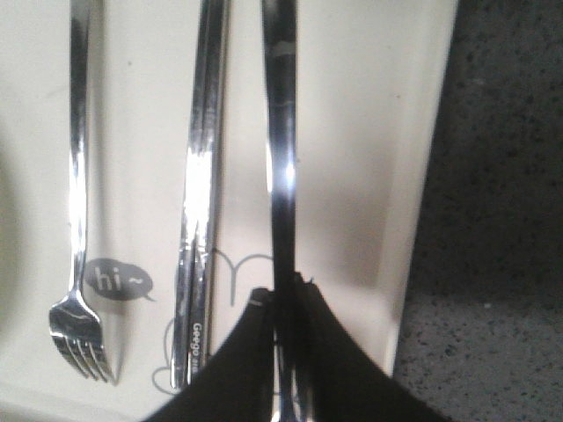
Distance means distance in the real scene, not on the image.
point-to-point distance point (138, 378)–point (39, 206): 3 inches
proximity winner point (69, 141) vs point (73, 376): Point (69, 141)
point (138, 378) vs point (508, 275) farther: Point (138, 378)
